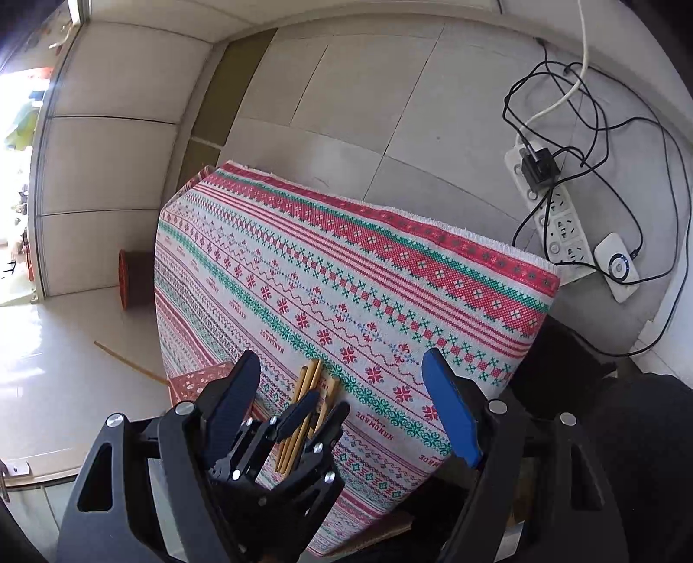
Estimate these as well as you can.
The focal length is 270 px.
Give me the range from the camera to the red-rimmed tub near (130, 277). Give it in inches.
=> roughly 31.7 in
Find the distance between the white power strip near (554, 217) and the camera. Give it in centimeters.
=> roughly 27.5 cm
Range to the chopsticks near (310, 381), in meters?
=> roughly 0.249 m
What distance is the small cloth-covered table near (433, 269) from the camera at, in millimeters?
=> roughly 175 mm
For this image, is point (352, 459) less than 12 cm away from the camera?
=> nope
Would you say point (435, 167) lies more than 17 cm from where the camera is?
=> yep
